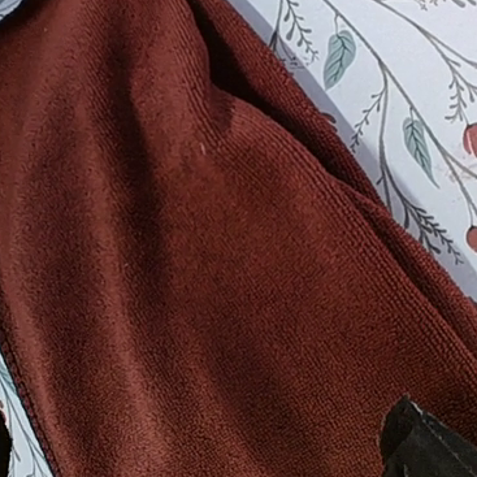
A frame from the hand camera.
Determine how far the end effector tips are from the red-brown towel at (x=212, y=308). Report lengths in inches.
=> 1.9 inches
